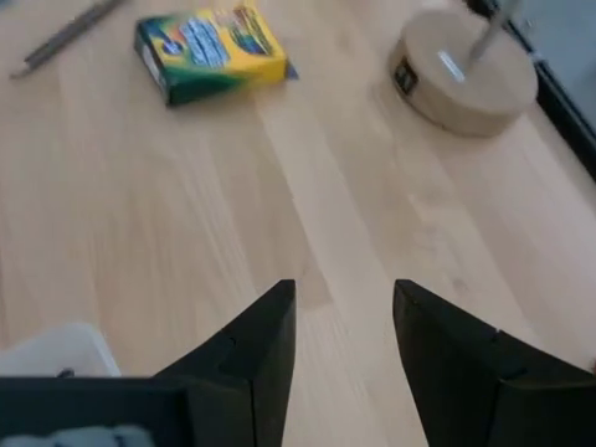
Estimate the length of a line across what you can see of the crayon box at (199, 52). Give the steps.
True size ≈ 10.4 cm
Opposite edges: (146, 65), (273, 35)
Size in pixels = √((273 - 146)² + (65 - 35)²) = 130 px
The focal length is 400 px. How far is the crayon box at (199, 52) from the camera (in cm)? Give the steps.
Distance from the camera = focal length × true size / size in pixels = 400 × 10.4 / 130 = 32.0 cm
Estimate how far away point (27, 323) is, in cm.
22.3
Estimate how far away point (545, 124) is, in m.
0.41
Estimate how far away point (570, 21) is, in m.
2.29
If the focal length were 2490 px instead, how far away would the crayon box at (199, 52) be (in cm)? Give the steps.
Distance from the camera = focal length × true size / size in pixels = 2490 × 10.4 / 130 = 199.2 cm
